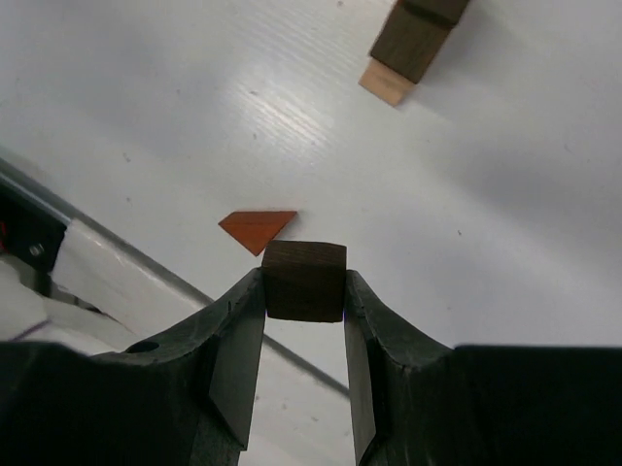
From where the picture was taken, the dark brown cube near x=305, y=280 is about 13.8 cm away.
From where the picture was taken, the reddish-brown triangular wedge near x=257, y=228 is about 30.2 cm away.
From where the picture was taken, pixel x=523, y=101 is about 24.8 cm away.
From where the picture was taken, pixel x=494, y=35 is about 23.8 cm away.
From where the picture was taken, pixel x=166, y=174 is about 33.7 cm away.
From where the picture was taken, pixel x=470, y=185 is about 27.7 cm away.
